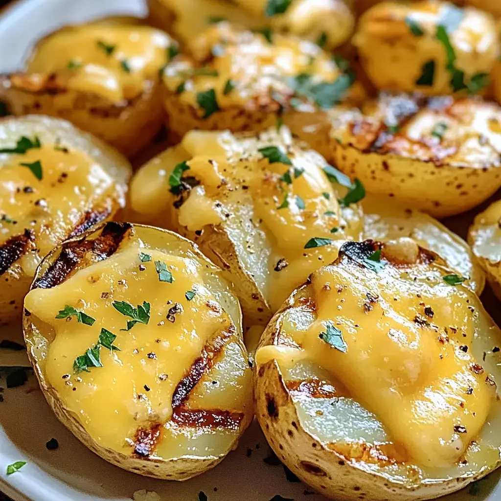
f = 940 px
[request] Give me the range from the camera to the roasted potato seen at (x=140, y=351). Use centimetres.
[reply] 19.6 cm.
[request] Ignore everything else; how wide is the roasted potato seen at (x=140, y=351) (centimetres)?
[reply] 4.5 cm.
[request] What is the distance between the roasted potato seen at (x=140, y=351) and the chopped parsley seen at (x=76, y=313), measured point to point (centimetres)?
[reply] 1.6 cm.
